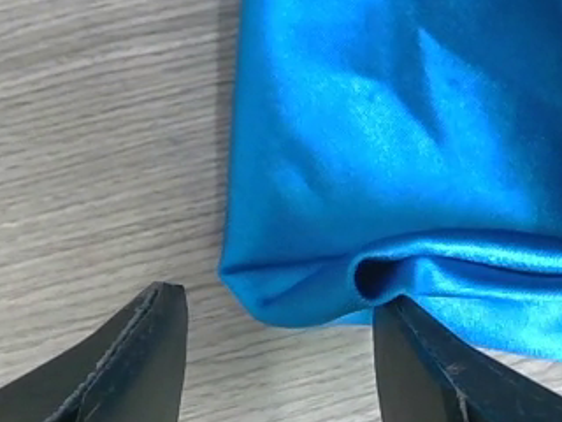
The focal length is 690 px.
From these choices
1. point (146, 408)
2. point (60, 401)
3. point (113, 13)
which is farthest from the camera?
point (113, 13)

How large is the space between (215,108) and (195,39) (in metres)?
0.017

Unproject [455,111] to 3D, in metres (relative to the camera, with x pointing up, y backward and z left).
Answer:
(0.025, -0.173, -0.044)

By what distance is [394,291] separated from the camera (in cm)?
17.1

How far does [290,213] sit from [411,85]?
1.73 inches

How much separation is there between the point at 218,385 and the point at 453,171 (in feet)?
0.271

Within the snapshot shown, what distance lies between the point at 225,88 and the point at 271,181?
2.6cm

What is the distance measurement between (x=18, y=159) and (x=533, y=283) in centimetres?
13.2

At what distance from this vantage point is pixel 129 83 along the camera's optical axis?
16.9cm

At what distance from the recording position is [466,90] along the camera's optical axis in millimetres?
173

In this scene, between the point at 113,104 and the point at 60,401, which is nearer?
the point at 60,401

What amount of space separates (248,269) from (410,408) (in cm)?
7.5

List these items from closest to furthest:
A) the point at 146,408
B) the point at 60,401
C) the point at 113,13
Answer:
the point at 60,401 < the point at 146,408 < the point at 113,13

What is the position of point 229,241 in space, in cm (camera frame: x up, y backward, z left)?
(-0.8, -17.3, 1.3)

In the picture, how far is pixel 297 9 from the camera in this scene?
0.167m

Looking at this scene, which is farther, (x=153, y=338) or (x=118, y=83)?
(x=118, y=83)

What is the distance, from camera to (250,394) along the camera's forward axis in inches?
7.21

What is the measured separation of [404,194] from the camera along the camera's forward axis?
6.83 inches

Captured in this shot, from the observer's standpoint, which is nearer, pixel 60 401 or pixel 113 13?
pixel 60 401

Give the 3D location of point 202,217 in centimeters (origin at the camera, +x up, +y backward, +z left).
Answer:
(-0.2, -17.5, 2.0)

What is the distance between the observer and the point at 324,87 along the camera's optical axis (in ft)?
0.557

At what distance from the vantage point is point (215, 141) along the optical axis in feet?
0.568

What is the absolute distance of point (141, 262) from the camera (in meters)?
0.175
